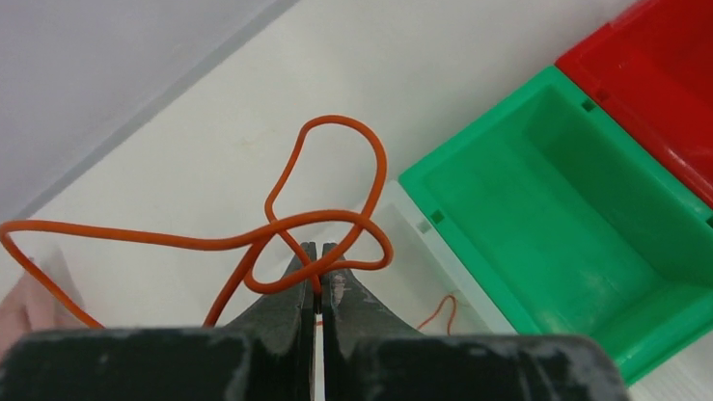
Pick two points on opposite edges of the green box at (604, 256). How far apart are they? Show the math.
Actual size ≈ 17.9 cm
Edge pixels: (490, 111), (678, 350)
Size in pixels = √((678 − 490)² + (350 − 111)²) = 304 px
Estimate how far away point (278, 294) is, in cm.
9.7
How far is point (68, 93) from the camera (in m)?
0.36
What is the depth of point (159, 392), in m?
0.03
